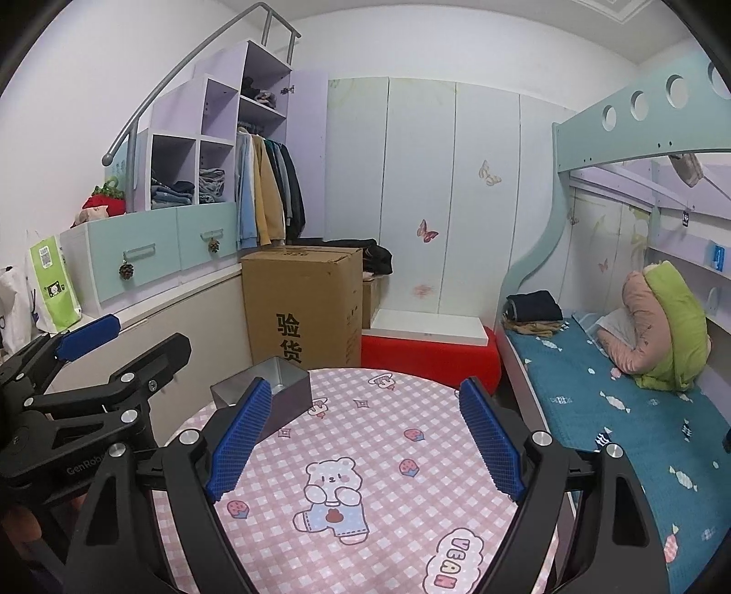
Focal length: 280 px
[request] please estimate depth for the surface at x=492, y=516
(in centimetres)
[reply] 24.7 centimetres
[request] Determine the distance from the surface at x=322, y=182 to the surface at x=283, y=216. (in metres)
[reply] 0.362 metres
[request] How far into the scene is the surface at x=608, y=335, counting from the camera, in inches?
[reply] 43.4 inches
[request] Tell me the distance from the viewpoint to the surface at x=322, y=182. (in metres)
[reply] 1.544 metres
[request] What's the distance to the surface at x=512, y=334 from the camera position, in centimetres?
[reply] 136.5 centimetres
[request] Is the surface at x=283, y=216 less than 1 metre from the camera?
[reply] No
